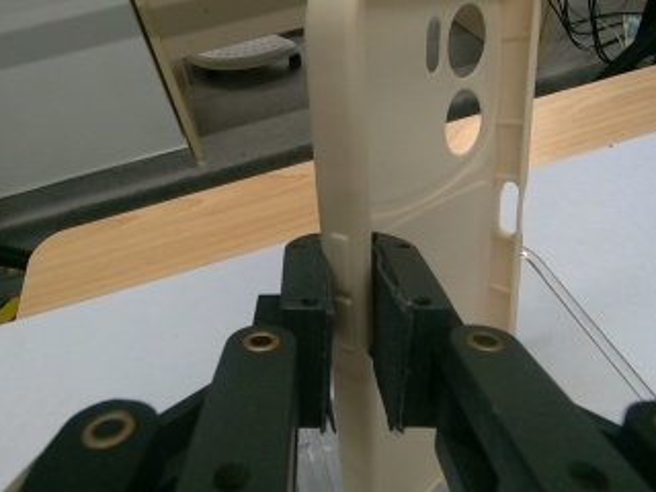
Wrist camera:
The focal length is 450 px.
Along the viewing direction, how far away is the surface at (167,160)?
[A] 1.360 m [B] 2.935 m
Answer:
A
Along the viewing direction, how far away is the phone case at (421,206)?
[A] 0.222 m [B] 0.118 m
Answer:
B
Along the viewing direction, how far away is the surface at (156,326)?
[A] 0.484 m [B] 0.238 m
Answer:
B
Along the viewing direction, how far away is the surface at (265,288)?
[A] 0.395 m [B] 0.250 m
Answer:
B
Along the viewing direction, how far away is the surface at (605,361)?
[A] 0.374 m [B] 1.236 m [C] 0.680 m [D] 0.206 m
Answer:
D
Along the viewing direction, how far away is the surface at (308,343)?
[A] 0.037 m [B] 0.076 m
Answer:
B
